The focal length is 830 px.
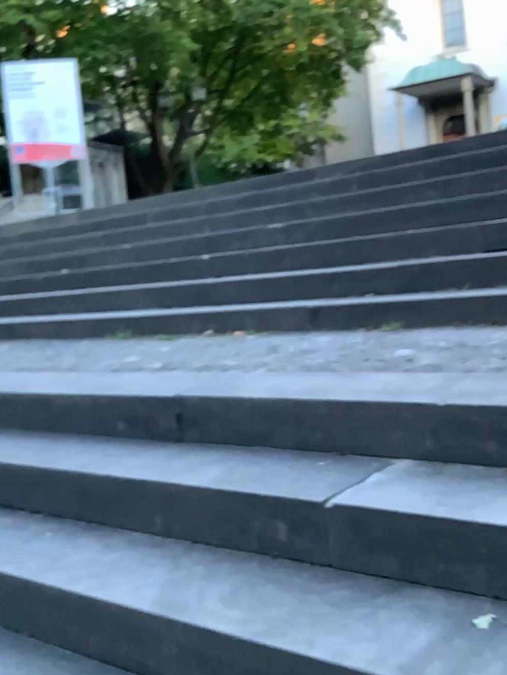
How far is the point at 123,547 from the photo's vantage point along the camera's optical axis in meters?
2.14

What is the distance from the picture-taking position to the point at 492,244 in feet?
13.5

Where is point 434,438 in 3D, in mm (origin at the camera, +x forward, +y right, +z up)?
(1992, 430, -241)

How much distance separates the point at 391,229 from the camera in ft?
15.7

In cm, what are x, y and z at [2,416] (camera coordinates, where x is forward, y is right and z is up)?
(321, -94, -29)

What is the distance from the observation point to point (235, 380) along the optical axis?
2651 mm

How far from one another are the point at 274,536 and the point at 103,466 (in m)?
0.68

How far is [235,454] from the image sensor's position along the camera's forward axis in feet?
7.63

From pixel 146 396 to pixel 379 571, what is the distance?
1.15 meters

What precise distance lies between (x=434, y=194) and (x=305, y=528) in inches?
132

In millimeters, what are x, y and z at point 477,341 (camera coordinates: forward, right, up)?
(2833, 764, -15)

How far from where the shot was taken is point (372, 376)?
244 cm

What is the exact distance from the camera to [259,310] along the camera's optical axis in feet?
15.0

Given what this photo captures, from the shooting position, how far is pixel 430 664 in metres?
1.38

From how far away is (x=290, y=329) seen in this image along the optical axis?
13.6ft
